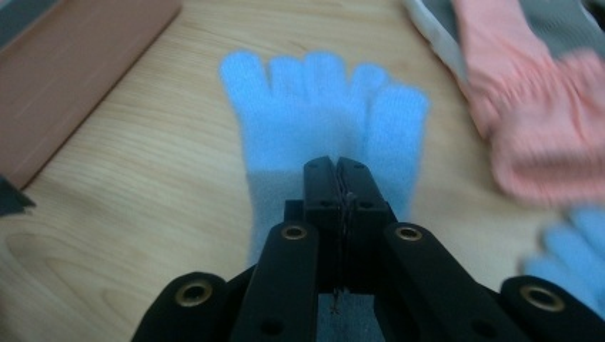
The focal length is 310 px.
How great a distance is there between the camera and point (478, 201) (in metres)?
0.176

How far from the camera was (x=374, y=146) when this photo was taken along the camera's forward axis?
174mm

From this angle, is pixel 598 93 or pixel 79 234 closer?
pixel 598 93

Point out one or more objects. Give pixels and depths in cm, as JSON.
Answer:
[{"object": "light-blue glove", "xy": [320, 121], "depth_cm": 18.2}]

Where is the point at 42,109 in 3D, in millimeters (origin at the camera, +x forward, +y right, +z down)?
(213, -180, -43)

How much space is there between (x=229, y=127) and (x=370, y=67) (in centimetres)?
11.2

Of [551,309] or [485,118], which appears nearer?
[551,309]

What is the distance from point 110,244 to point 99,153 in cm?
7.7

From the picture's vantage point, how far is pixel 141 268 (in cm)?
18.3

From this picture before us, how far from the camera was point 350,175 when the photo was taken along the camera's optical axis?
96mm

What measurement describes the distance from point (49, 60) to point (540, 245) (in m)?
0.318

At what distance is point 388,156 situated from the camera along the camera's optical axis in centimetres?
17.2

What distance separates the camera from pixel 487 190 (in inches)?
7.03

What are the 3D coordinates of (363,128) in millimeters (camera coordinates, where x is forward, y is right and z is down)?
(180, 35, -24)

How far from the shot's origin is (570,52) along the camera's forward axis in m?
0.170

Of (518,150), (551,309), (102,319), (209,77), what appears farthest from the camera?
(209,77)

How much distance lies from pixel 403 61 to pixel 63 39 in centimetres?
24.2

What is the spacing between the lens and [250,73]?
21.0 cm
